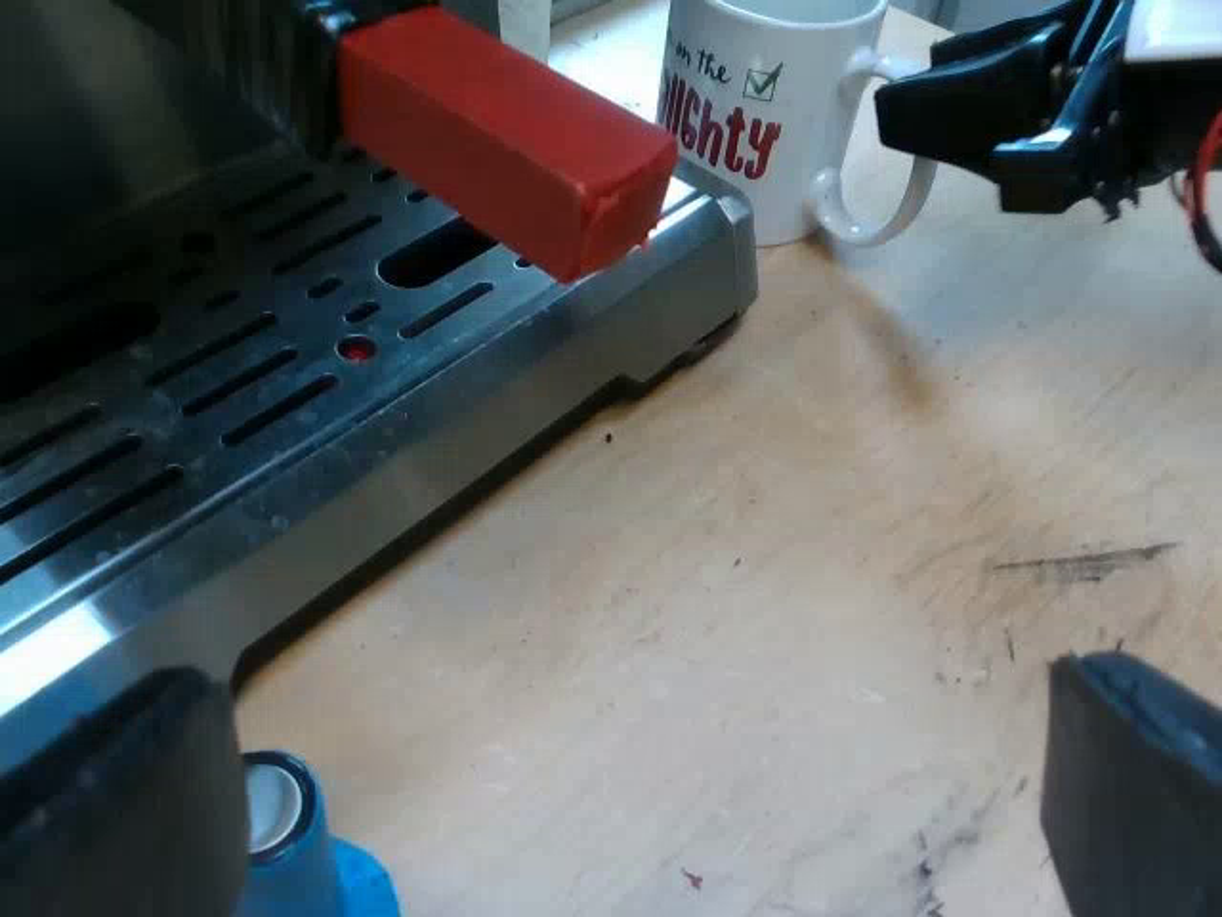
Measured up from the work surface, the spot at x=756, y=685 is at 0.0 cm.
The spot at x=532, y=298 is 5.7 cm above the work surface.
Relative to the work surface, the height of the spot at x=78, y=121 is 9.1 cm.
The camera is 27.2 cm above the work surface.
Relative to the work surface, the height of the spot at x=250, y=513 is 5.4 cm.
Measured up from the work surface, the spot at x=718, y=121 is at 5.2 cm.
